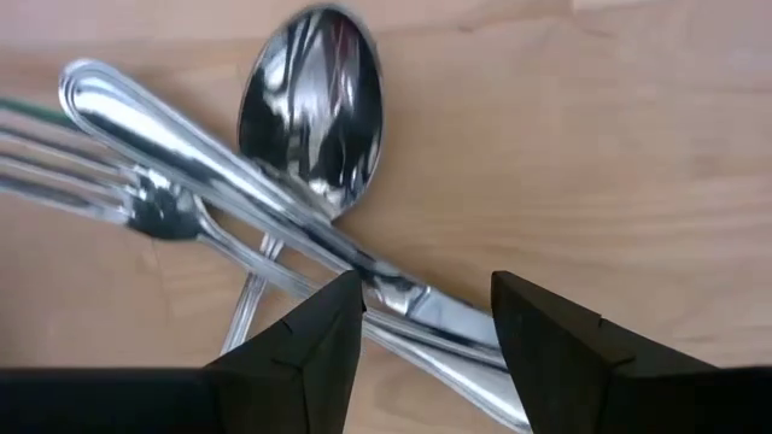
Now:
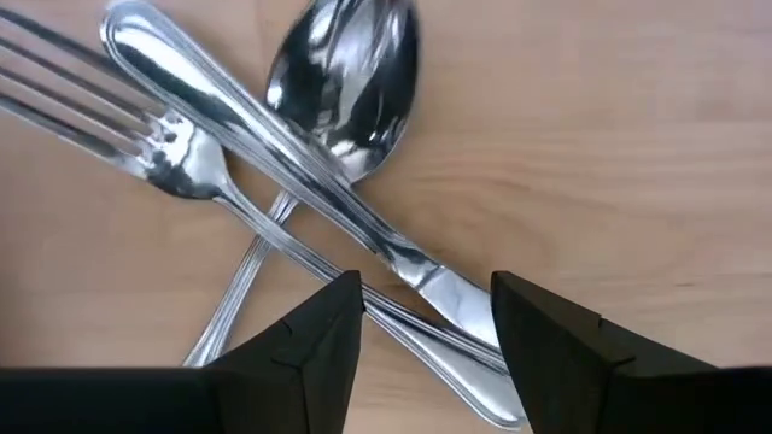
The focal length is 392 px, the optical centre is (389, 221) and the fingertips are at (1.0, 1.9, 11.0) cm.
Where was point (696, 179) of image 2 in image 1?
[695, 235]
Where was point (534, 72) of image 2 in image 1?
[516, 131]
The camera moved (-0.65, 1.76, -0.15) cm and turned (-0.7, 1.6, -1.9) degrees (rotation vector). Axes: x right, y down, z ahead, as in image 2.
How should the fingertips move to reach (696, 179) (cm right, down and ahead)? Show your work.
Same point in image 1: (695, 235)
Lens distortion: small
With the camera's turn undone = (695, 235) rotated by (0.7, -1.6, 1.9) degrees = (677, 240)
Disparity in y = 240 - 179 = 61 px
Pixels from centre = 240 - 221 = 19 px
Depth = (focal length * move down - pixels from centre * move ahead) / disparity = (392 * 1.76 - 19 * (-0.15)) / 61 = (689.92 - (-2.85)) / 61 = 692.77 / 61 = 11.4 cm
Right of the camera: about 9.1 cm
Down from the camera: about -1.2 cm
From the fingertips = (right, down, depth) - fingertips = (9.1, -1.2, 11.4) - (1.0, 1.9, 11.0) = (8.1, -3.1, 0.4) cm
Between the fingers? no
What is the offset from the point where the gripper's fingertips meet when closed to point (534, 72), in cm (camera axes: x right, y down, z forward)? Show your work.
Same point in image 1: (516, 131)
Lens distortion: small
With the camera's turn undone = (516, 131) rotated by (0.7, -1.6, 1.9) degrees = (507, 131)
Disparity in y = 131 - 72 = 59 px
Pixels from centre = 131 - 221 = -90 px
Depth = (focal length * move down - pixels from centre * move ahead) / disparity = (392 * 1.76 - (-90) * (-0.15)) / 59 = (689.92 - 13.5) / 59 = 676.42 / 59 = 11.5 cm
Right of the camera = (x - centre x) * depth / focal length = (534 - 389) * 11.5 / 392 = 4.3 cm
Down from the camera = (y - centre y) * depth / focal length = (72 - 221) * 11.5 / 392 = -4.4 cm
From the fingertips = (right, down, depth) - fingertips = (4.3, -4.4, 11.5) - (1.0, 1.9, 11.0) = (3.3, -6.3, 0.5) cm
Between the fingers? no
